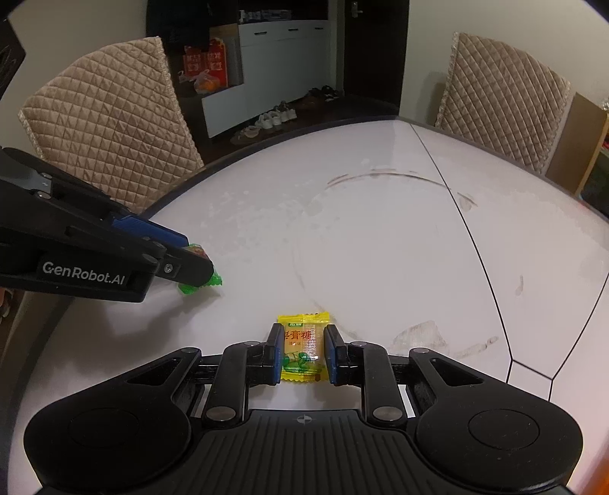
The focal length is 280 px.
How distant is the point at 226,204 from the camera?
0.244 metres

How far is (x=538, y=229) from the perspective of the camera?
22.2 centimetres

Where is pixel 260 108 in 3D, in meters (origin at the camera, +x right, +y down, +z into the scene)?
(-0.351, -1.239, 2.032)

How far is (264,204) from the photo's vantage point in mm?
241

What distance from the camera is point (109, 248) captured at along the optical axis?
3.41 inches

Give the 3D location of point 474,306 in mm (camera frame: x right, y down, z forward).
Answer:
(117, 30, 169)

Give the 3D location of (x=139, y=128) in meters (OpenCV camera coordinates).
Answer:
(-0.437, -0.356, 0.601)

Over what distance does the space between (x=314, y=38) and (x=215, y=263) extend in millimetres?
2734

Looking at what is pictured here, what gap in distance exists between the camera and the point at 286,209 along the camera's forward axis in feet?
0.775

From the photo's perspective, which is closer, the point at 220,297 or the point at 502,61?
the point at 220,297

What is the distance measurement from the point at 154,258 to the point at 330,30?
3.011 m

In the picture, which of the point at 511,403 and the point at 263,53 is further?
the point at 263,53

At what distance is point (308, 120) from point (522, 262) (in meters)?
2.264

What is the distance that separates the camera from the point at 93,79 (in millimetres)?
436

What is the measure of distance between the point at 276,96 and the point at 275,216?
231.8 cm

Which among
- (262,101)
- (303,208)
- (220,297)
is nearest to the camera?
(220,297)

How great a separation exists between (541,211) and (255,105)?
7.225 ft

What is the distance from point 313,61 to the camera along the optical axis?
7.133 feet

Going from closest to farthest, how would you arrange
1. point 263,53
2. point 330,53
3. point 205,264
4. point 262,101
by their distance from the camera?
point 205,264
point 263,53
point 262,101
point 330,53

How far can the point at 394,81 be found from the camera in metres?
2.170

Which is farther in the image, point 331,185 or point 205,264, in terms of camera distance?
point 331,185

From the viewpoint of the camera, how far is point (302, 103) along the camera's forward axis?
2.279m

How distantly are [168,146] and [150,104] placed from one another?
0.136m
